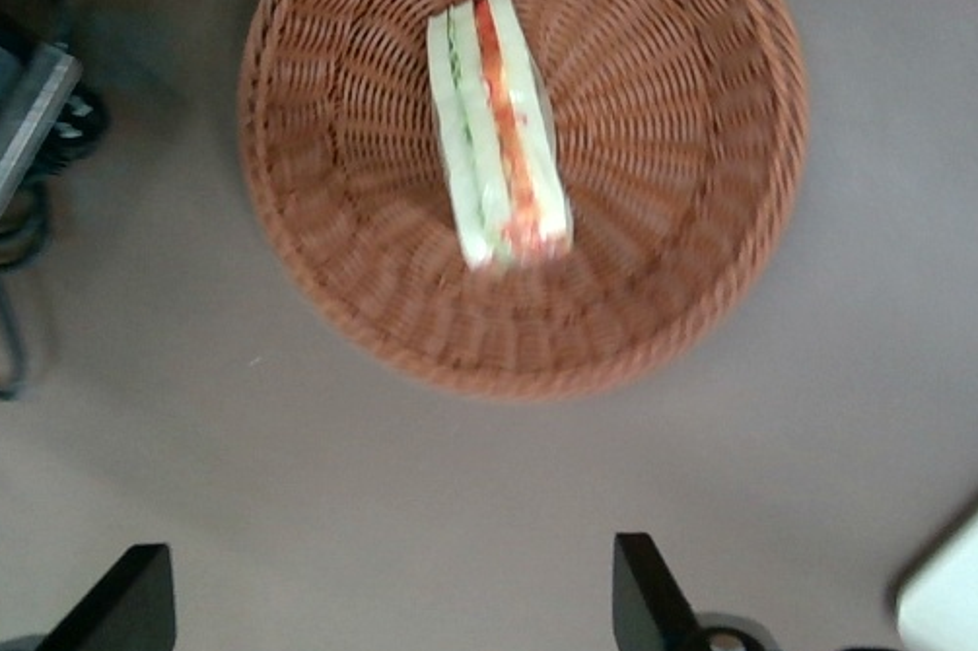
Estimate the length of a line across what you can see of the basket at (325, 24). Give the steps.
Actual size ≈ 29.4 cm
Edges: (240, 112), (805, 112)
Apparent size = 805 − 240 = 565 px
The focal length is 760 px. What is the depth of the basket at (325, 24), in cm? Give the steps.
Depth = focal length × actual size / apparent size = 760 × 29.4 / 565 = 39.5 cm
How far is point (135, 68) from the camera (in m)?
0.45
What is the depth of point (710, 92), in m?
0.42
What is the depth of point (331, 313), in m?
0.43
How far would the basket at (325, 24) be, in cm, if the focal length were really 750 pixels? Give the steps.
Depth = focal length × actual size / apparent size = 750 × 29.4 / 565 = 39.0 cm
